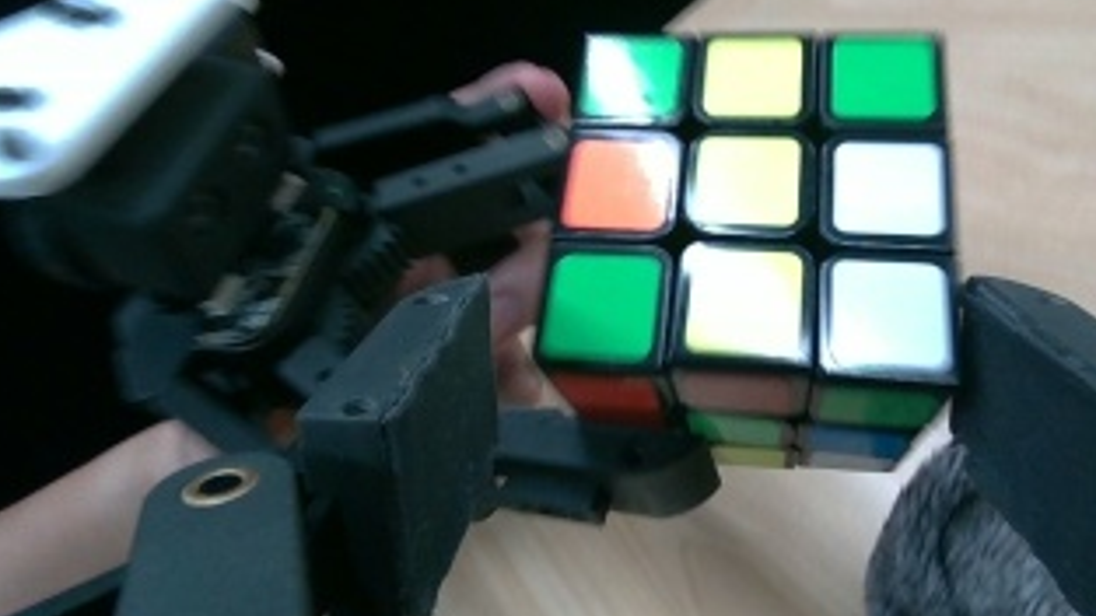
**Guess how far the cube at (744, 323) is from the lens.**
9.1 centimetres.

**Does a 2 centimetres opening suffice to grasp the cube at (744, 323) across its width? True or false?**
False.

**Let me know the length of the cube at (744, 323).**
7.5 centimetres.

